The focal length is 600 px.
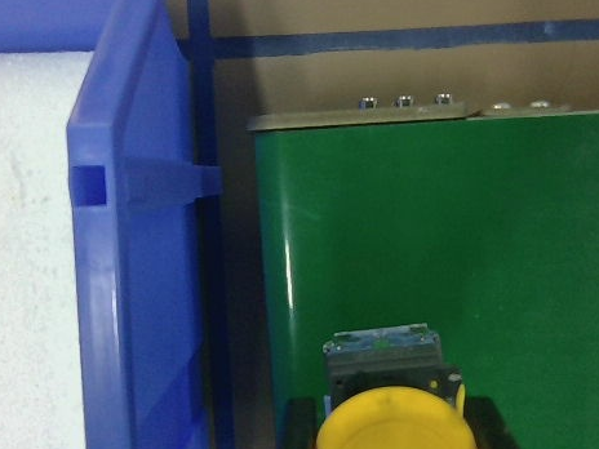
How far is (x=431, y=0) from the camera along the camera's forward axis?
27.0 cm

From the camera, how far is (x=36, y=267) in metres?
0.27

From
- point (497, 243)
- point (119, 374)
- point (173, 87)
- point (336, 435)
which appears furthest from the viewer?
point (173, 87)

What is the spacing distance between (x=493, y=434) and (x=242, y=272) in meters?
0.17

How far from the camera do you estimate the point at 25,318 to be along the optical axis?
0.28 metres

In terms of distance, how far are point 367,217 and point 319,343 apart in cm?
5.0

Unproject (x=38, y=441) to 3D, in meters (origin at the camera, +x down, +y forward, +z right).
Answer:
(0.098, 0.278, -0.117)

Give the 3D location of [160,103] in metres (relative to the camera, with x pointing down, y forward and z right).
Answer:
(-0.046, 0.231, -0.052)

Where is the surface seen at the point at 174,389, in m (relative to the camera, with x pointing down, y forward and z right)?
(0.066, 0.243, -0.049)

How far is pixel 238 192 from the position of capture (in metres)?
0.28

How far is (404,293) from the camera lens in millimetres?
217

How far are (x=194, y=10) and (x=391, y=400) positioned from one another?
0.693ft

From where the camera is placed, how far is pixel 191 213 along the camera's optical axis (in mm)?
275

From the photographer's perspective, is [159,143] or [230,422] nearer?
[159,143]

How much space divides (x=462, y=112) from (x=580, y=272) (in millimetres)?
73

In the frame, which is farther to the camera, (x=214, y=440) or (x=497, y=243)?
(x=214, y=440)

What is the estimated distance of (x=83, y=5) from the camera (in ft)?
0.78

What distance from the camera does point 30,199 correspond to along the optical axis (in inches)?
10.67

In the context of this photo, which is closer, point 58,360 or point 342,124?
point 342,124

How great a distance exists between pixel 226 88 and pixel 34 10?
83 mm

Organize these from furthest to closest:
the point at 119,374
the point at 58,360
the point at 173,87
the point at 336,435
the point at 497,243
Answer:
the point at 58,360 → the point at 173,87 → the point at 497,243 → the point at 119,374 → the point at 336,435

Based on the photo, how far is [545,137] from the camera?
0.21 meters
